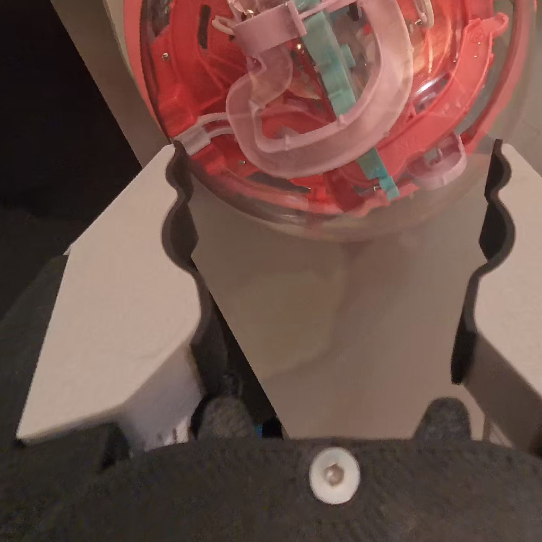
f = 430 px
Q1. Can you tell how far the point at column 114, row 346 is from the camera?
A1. 7.7 cm

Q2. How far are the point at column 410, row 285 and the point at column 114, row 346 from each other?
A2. 20.3 cm

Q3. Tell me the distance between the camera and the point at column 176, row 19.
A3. 12.8 cm

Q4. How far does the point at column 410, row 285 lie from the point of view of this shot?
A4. 24.9 cm

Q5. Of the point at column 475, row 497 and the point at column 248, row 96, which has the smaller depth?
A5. The point at column 475, row 497

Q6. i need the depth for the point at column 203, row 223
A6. 27.0 cm

